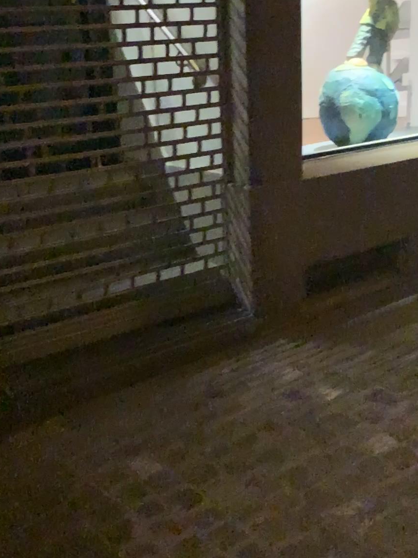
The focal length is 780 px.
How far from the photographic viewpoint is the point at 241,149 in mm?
3143

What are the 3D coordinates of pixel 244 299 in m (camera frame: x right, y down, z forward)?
(0.15, 0.08, 3.26)

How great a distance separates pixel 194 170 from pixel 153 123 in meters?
0.28

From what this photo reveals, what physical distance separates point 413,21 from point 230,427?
287 cm

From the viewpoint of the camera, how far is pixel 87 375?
2.87m

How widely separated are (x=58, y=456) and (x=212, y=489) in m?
0.55

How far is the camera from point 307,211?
3321 millimetres

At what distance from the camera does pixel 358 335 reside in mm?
3215

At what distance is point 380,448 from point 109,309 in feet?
3.91

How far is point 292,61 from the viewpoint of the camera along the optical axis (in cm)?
305

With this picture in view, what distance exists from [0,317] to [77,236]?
1.34 ft

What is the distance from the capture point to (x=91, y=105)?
283cm

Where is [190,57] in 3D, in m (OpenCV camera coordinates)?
(-0.07, -0.87, 3.06)

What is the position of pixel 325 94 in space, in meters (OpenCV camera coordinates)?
(0.59, -0.94, 3.96)

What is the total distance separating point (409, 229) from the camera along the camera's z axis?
3.72m

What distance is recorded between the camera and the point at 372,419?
8.52 feet

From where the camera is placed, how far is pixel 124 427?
265 cm
